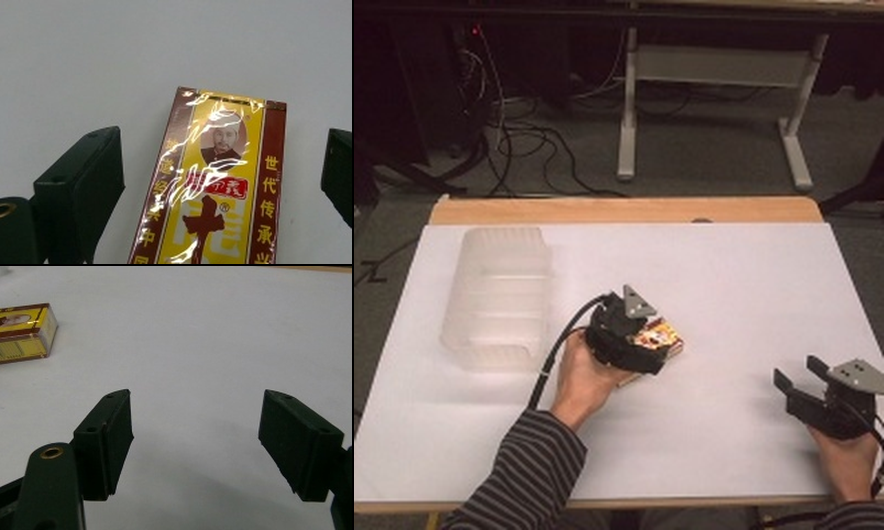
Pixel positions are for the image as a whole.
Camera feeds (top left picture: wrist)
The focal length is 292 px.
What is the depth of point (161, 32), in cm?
21.1
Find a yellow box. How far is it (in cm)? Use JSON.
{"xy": [213, 196], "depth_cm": 12.9}
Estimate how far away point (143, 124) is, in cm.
17.6
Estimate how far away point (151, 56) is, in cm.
20.1
